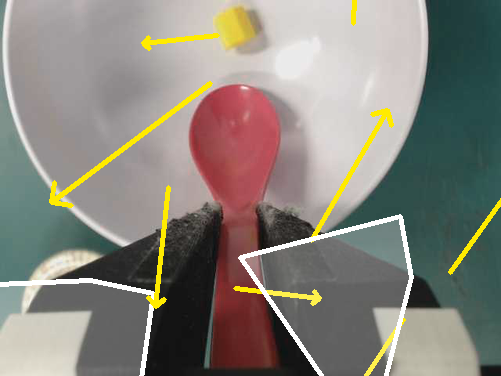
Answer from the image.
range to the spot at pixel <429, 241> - 24 cm
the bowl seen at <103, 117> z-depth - 22 cm
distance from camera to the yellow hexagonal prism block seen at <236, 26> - 22 cm
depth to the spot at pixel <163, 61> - 23 cm
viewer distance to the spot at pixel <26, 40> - 19 cm
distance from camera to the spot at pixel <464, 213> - 24 cm
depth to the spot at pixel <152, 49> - 23 cm
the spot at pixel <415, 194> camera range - 24 cm
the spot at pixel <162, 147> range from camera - 23 cm
